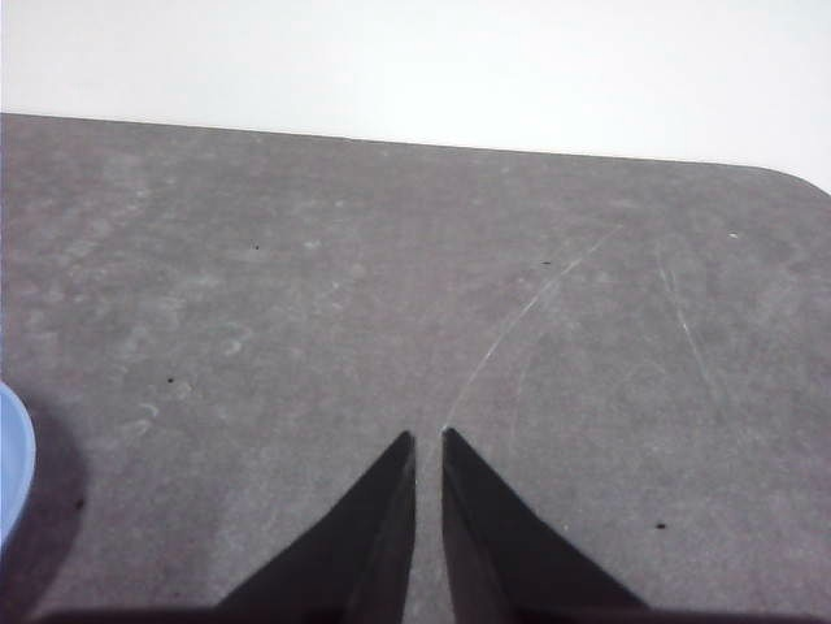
Camera view: the blue plate @ x=12, y=472 left or right of the gripper? Format: JSON
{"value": "left"}

Along the tool's pointing axis, how far past the tip is the blue plate @ x=12, y=472? Report lengths in inches. Format: JSON
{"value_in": 3.7}

